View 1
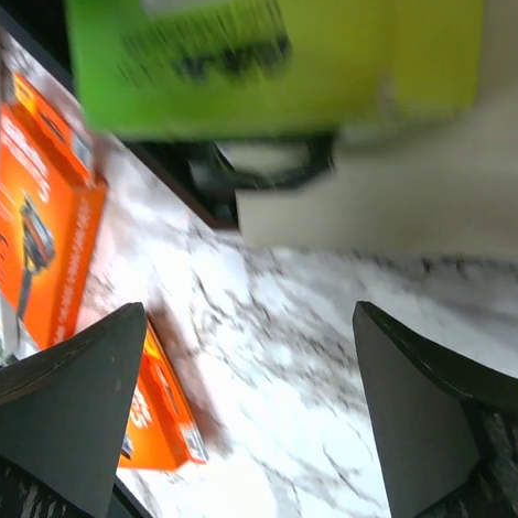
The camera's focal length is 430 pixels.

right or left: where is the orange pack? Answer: left
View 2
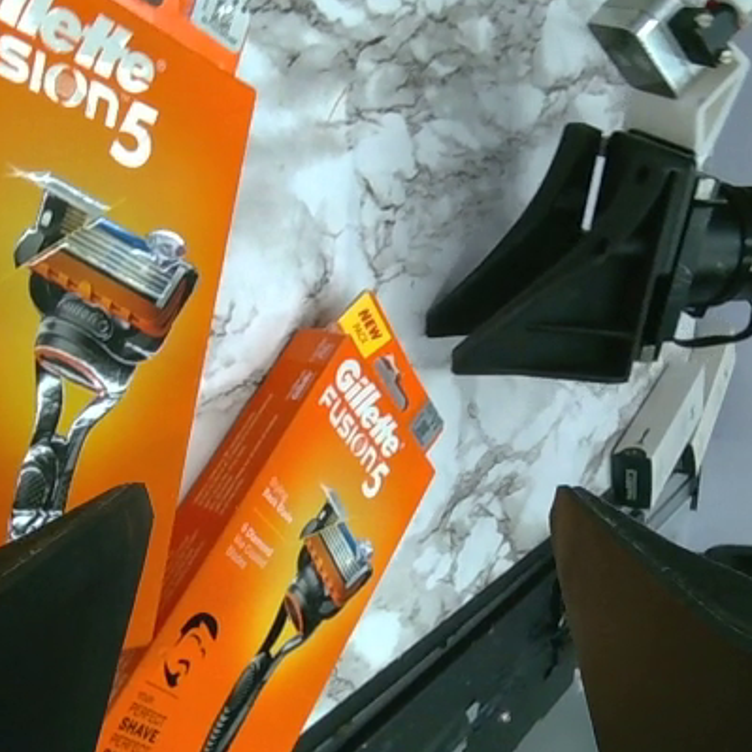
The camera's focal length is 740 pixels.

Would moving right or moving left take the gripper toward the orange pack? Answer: left
